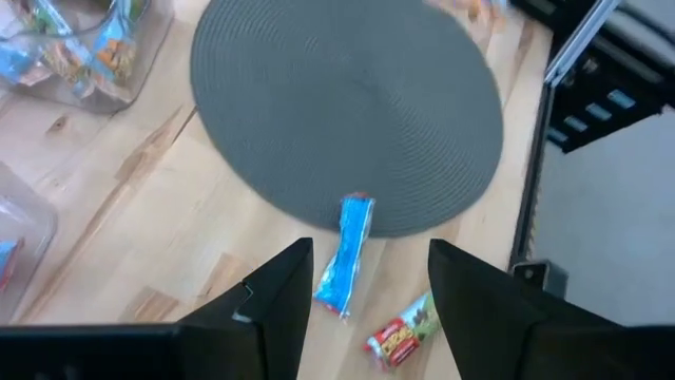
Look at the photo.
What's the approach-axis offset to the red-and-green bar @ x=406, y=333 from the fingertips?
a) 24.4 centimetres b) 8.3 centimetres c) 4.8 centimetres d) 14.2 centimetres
d) 14.2 centimetres
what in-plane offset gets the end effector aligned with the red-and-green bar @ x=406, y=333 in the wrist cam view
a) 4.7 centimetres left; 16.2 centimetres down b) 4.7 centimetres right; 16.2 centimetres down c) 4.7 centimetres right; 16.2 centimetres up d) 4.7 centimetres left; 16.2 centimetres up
b) 4.7 centimetres right; 16.2 centimetres down
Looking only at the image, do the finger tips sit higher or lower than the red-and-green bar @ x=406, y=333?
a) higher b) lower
a) higher
